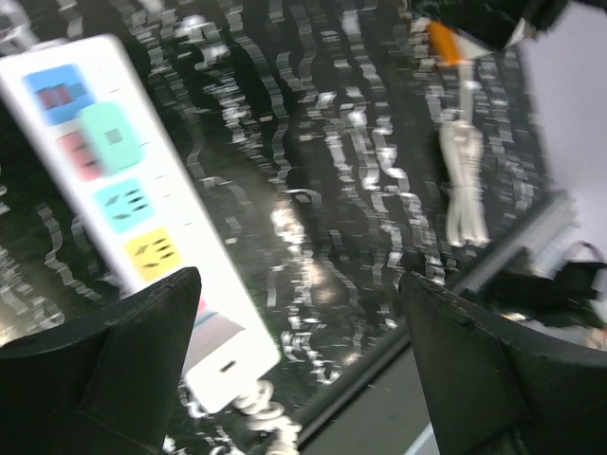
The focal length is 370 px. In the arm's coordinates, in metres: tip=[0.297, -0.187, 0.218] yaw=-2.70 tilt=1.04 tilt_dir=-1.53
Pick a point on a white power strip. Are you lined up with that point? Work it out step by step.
White power strip: at (77, 97)
Going straight down, the gripper lands at: (169, 261)
Error right in the image ~ -0.075 m
Error up in the image ~ 0.115 m
Image right, in the arm's axes = (cos(yaw), sin(yaw)) = (cos(-2.70), sin(-2.70)) = (-0.904, -0.427)
Image up, in the arm's axes = (-sin(yaw), cos(yaw)) = (0.427, -0.904)
Move = error right * image right + error up * image up = -0.075 * (-0.904, -0.427) + 0.115 * (0.427, -0.904) = (0.117, -0.072) m
New position = tip + move = (0.297, -0.187) + (0.117, -0.072) = (0.414, -0.259) m
Distance to move = sqrt(0.117**2 + (-0.072)**2) = 0.137 m
Lined up (within 0.02 m)? 0.137 >= 0.02, so no
